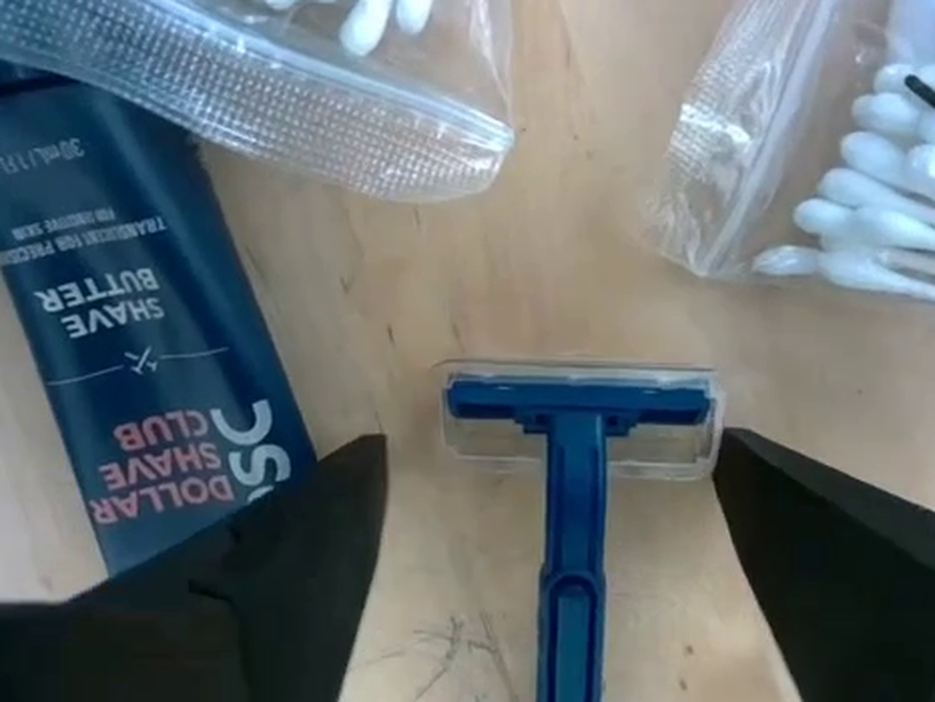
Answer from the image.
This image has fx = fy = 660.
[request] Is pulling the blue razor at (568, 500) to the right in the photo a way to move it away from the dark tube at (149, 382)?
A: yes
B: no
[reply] A
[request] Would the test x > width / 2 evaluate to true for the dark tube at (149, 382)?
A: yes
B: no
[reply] B
